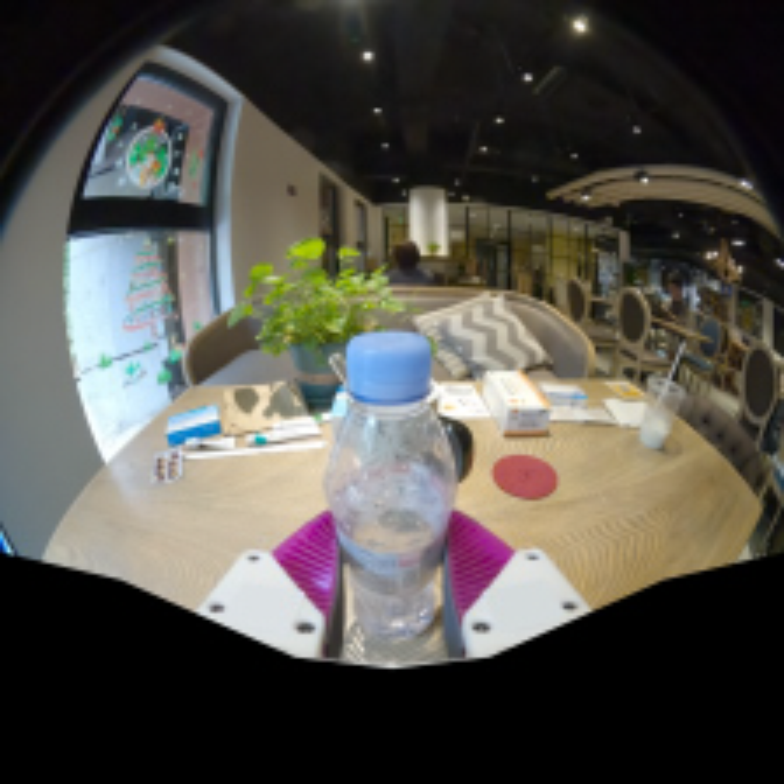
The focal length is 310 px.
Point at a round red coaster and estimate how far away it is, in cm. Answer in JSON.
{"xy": [523, 474], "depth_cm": 35.9}
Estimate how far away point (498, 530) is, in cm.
27.8
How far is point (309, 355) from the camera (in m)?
0.515
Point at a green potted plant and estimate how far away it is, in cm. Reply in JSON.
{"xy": [323, 309], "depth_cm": 47.6}
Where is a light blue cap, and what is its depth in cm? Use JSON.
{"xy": [390, 365], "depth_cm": 8.7}
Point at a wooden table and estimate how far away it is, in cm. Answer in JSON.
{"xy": [211, 509], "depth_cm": 29.3}
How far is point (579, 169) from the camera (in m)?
3.056
